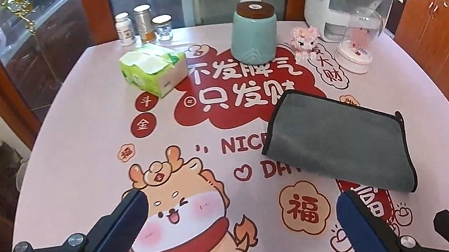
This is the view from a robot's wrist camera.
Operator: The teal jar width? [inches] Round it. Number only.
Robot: 4
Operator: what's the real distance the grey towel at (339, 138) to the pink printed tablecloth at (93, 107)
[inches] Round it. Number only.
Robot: 21
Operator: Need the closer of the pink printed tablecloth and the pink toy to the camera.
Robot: pink printed tablecloth
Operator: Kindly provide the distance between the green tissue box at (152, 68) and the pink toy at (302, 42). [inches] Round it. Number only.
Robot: 14
